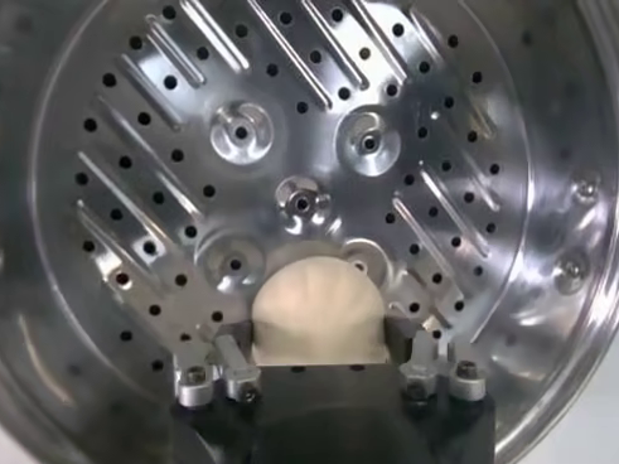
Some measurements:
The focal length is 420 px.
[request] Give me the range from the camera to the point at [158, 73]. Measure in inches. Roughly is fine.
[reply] 8 inches.
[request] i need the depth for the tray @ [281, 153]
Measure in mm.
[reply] 230 millimetres.
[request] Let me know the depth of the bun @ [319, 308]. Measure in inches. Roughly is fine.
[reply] 9 inches.
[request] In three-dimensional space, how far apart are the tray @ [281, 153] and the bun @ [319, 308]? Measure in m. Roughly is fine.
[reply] 0.09 metres.
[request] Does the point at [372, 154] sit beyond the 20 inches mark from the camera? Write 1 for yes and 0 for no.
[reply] 0
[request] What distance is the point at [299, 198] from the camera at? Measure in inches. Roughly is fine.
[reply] 9 inches.
